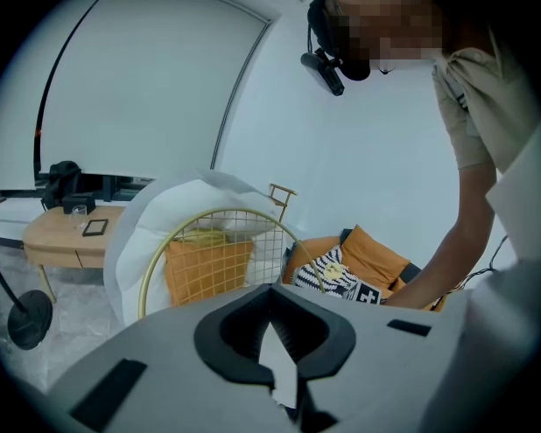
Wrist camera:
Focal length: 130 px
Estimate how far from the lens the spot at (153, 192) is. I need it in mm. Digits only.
335
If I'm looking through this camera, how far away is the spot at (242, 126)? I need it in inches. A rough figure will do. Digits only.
37
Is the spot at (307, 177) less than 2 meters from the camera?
yep
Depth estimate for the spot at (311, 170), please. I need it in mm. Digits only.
1508
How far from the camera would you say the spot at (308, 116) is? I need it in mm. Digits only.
1195
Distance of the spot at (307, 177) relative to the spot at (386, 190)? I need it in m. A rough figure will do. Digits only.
0.85
